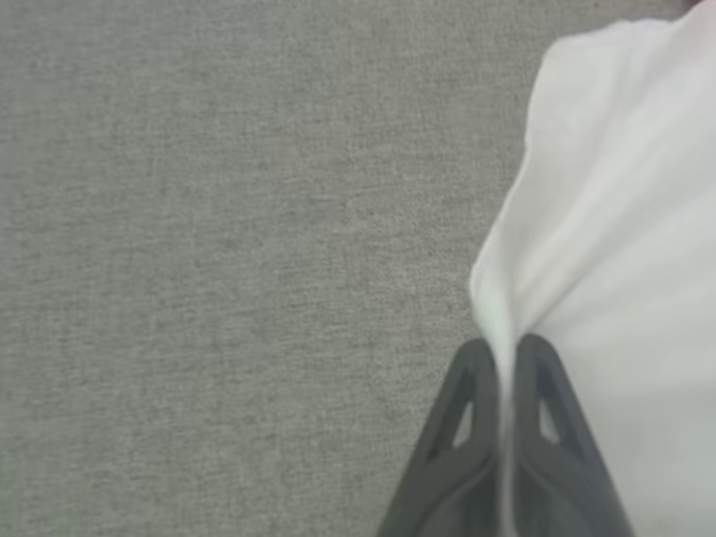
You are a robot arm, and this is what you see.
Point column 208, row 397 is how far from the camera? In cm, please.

approximately 19.3 cm

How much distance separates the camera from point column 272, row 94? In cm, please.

approximately 23.3 cm

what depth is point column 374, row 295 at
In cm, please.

approximately 19.4 cm

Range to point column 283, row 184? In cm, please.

approximately 21.6 cm

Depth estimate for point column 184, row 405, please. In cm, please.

approximately 19.4 cm

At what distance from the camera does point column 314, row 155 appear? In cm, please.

approximately 21.9 cm

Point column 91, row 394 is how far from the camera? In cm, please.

approximately 20.1 cm

